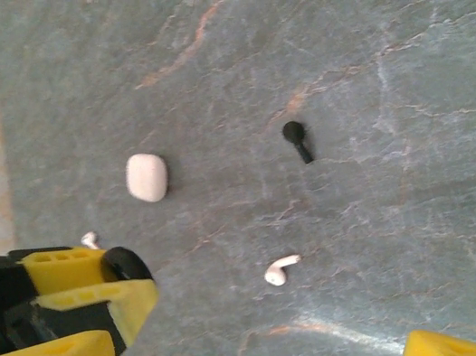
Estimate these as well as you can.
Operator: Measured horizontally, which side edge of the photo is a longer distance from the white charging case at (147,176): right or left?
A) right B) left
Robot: A) right
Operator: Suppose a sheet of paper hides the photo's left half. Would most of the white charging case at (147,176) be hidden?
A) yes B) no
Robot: A) yes
